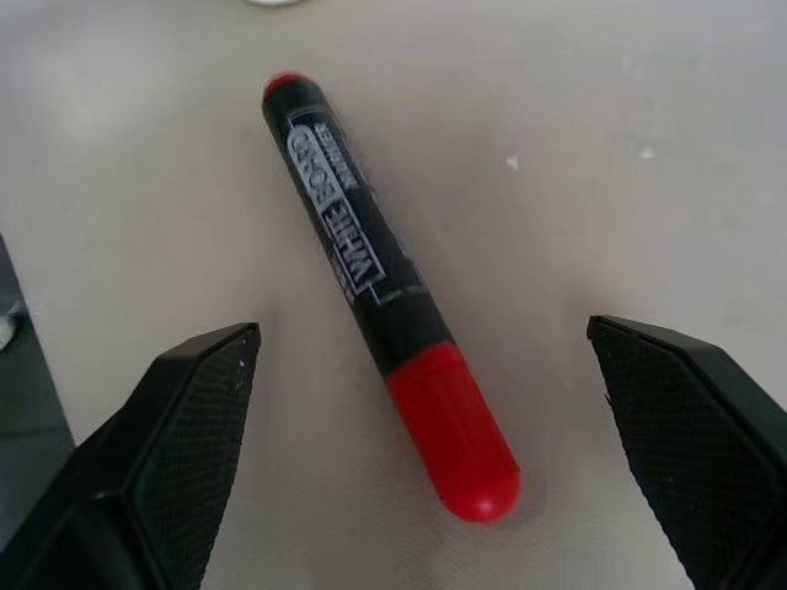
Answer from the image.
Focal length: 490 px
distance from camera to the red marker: 0.114m
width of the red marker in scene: 0.019m
